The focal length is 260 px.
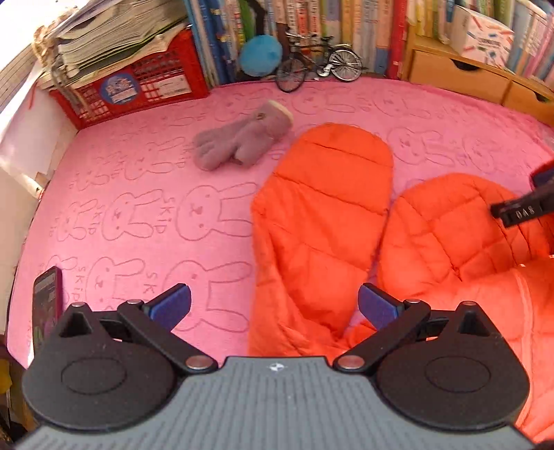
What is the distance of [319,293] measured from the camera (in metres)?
0.212

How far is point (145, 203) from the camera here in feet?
1.037

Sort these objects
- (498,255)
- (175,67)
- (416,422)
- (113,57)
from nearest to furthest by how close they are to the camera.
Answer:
(416,422) < (498,255) < (113,57) < (175,67)

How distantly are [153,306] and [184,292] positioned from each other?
0.092ft

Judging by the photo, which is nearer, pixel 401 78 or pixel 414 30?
pixel 414 30

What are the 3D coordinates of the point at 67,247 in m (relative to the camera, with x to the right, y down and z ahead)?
(-0.327, 0.036, 0.300)

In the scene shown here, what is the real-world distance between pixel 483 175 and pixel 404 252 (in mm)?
212

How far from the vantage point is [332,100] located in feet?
1.220

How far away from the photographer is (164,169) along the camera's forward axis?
34.0cm

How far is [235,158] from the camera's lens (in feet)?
1.011

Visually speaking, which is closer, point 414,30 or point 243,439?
point 243,439

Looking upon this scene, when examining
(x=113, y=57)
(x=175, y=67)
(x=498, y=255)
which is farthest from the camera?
(x=175, y=67)

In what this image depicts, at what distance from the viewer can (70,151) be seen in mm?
421

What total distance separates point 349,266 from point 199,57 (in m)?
0.396

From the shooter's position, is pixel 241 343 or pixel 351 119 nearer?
pixel 241 343

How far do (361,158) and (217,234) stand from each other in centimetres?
18.7

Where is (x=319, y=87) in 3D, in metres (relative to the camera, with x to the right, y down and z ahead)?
(0.070, -0.232, 0.390)

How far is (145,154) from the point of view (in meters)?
0.363

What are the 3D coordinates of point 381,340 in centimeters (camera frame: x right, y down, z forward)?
(3.1, 3.5, 6.7)

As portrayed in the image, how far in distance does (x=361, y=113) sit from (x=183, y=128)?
0.281m

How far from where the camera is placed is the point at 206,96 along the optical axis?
0.412 meters

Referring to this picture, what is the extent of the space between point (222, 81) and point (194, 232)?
29.8cm

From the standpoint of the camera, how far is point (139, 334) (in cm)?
6.9
